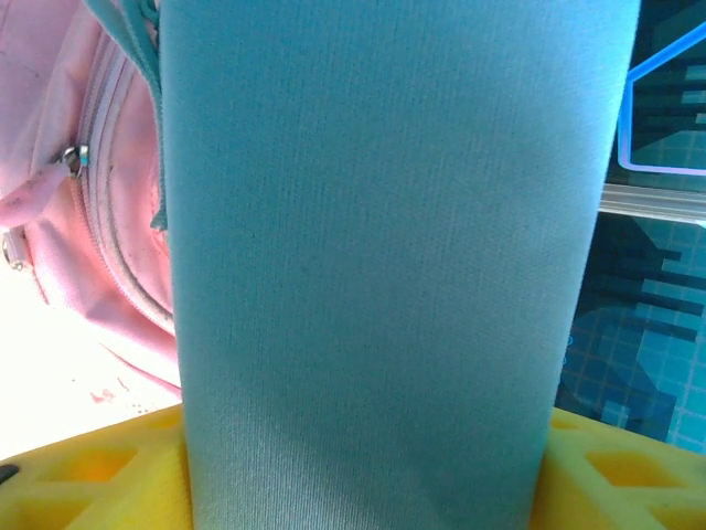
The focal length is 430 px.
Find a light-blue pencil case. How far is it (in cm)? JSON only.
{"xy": [386, 265], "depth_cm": 5.8}
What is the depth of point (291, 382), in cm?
6.2
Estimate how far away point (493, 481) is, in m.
0.067
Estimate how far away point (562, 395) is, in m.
0.727
